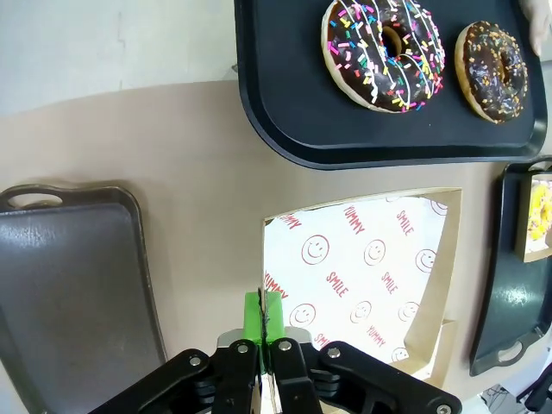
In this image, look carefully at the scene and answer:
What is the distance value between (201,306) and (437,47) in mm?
354

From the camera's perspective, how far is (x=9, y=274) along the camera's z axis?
30.0 centimetres

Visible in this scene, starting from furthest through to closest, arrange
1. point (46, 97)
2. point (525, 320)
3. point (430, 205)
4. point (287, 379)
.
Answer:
1. point (525, 320)
2. point (46, 97)
3. point (430, 205)
4. point (287, 379)

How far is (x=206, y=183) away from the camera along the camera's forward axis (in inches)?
12.92

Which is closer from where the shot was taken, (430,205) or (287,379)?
(287,379)

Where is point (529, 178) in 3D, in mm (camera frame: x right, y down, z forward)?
(400, -50, 372)

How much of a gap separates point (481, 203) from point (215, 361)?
0.450 metres

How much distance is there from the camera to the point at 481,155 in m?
0.222

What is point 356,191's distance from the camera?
357mm

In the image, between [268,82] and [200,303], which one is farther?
[200,303]

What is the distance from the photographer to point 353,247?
0.555 ft

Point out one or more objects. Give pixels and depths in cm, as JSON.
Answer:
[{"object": "yellow donut", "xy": [542, 210], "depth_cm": 37.6}]

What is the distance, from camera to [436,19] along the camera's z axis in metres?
0.203

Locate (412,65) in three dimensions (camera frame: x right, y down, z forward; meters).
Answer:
(0.096, -0.101, 0.186)

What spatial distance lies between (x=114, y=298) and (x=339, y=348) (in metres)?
0.321

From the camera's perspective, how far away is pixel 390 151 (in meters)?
0.209

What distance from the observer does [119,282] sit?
32.7 centimetres

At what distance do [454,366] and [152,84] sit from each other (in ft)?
2.084
